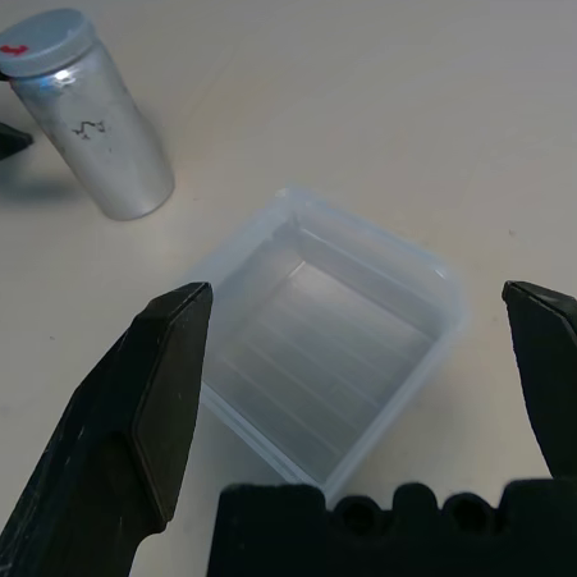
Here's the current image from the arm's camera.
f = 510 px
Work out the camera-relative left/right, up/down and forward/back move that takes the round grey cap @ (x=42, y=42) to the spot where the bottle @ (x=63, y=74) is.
0.6 centimetres to the right, 1.3 centimetres down, 0.7 centimetres forward
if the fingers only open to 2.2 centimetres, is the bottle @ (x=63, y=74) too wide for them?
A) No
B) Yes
B) Yes
